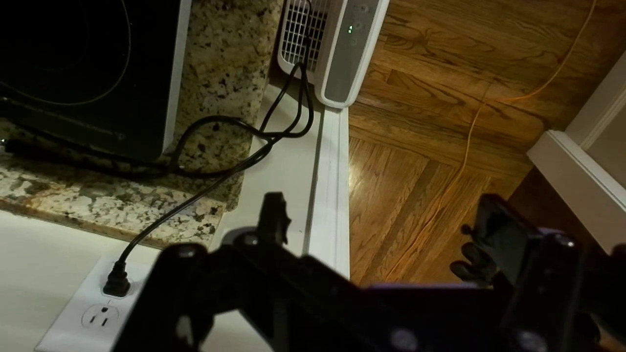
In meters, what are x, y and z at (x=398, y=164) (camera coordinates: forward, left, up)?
(1.699, -0.393, 0.061)

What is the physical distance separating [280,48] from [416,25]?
652mm

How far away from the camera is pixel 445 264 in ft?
6.718

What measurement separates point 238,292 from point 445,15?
56.62 inches

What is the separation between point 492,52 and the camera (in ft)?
4.522

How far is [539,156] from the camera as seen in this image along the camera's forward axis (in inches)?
61.30

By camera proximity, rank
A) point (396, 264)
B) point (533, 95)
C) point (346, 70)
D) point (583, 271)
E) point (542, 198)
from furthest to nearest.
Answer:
1. point (396, 264)
2. point (542, 198)
3. point (533, 95)
4. point (346, 70)
5. point (583, 271)

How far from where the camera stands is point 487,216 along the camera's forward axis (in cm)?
15.1

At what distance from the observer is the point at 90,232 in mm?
472

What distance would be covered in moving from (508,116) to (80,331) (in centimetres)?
163.1

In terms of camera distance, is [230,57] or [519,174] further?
[519,174]

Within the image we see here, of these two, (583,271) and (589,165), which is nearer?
(583,271)

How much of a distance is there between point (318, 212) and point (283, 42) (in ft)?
1.704

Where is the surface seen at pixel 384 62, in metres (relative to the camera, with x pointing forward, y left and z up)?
(1.424, -0.275, 0.455)

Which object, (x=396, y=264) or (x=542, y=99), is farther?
(x=396, y=264)

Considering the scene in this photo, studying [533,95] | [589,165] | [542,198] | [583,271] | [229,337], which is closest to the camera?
[583,271]

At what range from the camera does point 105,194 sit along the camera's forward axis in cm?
50.6

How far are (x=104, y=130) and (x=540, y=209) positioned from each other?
6.023 ft

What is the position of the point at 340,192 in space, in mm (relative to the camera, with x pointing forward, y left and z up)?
(698, -48, -31)

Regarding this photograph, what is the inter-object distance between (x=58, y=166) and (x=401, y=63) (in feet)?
4.032

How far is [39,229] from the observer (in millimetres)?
454

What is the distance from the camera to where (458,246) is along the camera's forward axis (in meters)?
1.974

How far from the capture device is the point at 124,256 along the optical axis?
1.314ft
